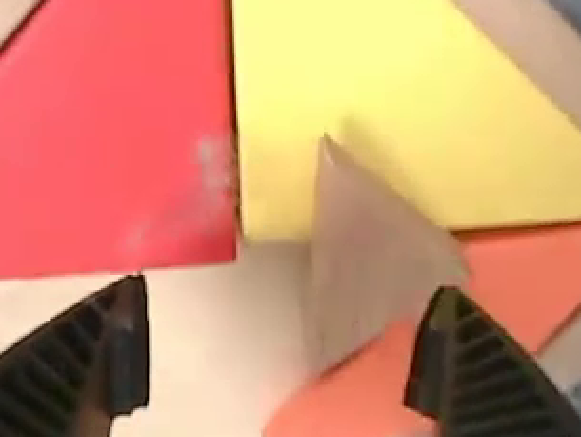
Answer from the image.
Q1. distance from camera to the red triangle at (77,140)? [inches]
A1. Somewhere near 5.2in.

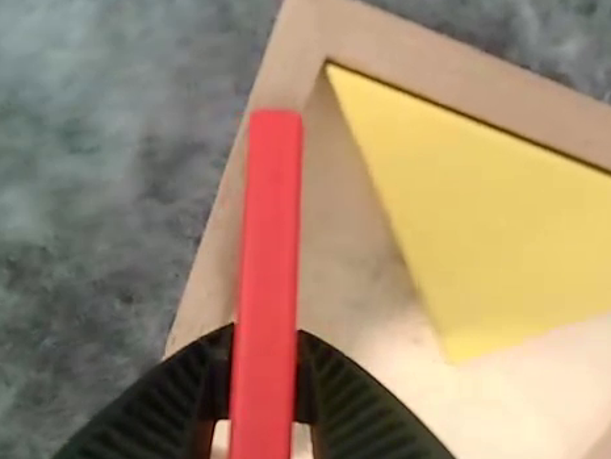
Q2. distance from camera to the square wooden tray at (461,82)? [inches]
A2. Somewhere near 4.4in.

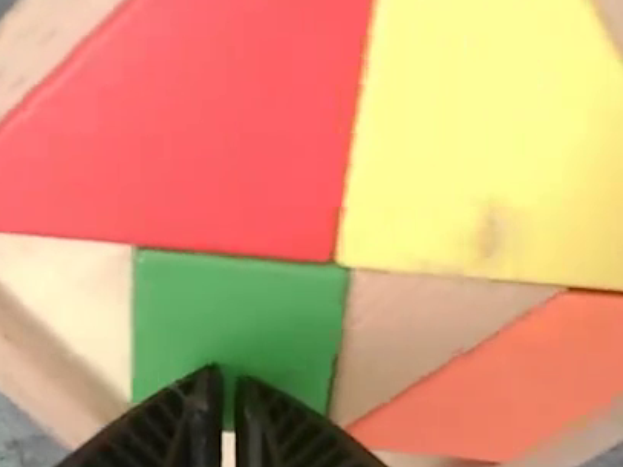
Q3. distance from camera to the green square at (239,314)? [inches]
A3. Somewhere near 4.5in.

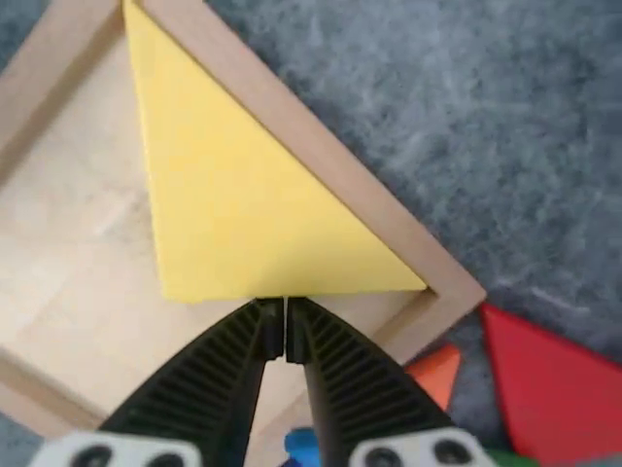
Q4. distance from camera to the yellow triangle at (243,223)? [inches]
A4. Somewhere near 4.7in.

